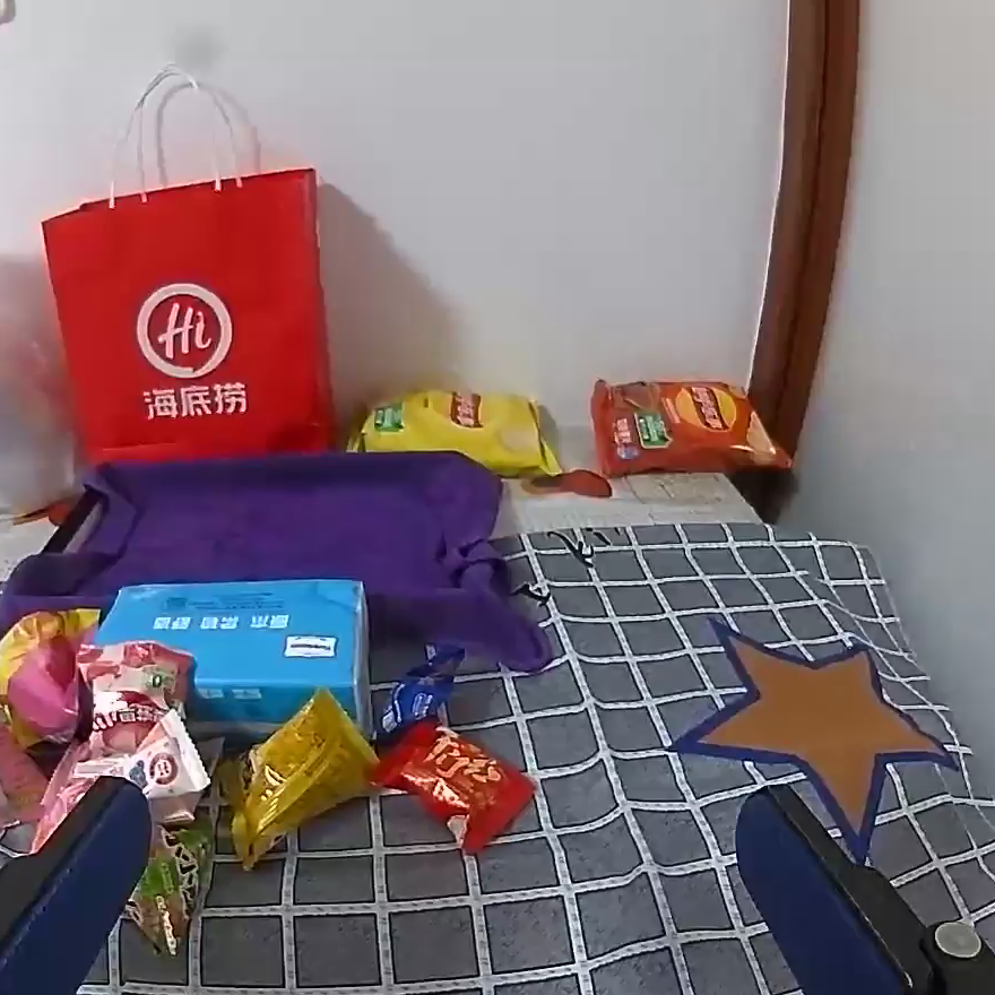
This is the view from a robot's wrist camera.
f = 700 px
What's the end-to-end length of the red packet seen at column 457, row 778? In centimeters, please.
close to 7.2 centimeters

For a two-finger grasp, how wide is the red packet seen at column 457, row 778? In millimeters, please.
About 41 millimeters, judging by the image.

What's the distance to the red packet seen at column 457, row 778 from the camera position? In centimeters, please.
About 33.5 centimeters.

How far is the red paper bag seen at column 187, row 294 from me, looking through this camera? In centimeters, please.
Estimated at 50.3 centimeters.

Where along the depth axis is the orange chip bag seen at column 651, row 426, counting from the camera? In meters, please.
The orange chip bag seen at column 651, row 426 sits about 0.640 meters away.

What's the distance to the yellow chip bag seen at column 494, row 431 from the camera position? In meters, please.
It's roughly 0.624 meters from the lens.

